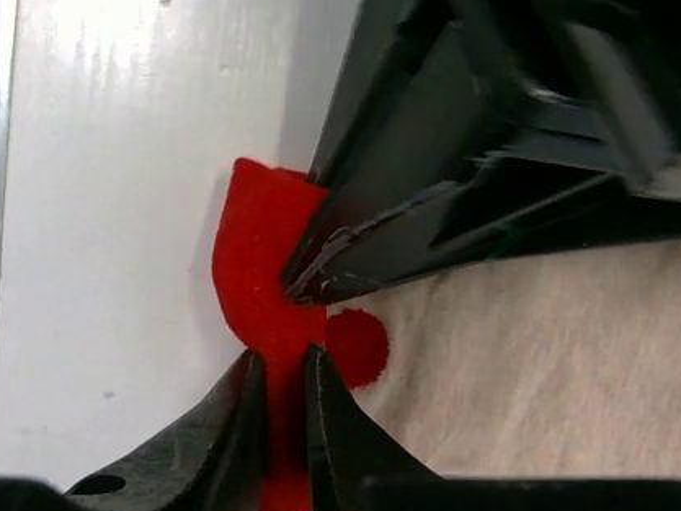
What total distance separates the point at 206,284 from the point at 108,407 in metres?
0.04

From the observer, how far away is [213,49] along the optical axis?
6.42 inches

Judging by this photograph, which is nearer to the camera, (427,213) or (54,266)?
(427,213)

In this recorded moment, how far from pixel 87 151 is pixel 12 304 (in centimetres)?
4.6

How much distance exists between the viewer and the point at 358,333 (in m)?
0.17

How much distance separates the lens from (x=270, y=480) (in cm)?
13.8

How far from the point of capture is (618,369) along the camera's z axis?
0.19m

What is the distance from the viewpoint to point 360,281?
0.14 meters

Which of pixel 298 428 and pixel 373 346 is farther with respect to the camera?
pixel 373 346

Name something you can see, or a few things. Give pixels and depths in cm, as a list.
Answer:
- red sock (263, 247): 14.3 cm

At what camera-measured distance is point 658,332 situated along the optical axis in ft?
0.62

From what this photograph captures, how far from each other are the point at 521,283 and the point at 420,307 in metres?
0.03

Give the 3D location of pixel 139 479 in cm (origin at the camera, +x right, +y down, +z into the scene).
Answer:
(-2.4, 2.7, 7.4)

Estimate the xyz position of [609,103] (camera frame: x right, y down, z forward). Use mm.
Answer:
(29, -16, 71)

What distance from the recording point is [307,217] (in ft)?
0.46

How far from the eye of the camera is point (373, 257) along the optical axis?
0.14m

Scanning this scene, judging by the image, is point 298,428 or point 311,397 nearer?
point 311,397

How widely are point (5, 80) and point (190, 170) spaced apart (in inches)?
1.99
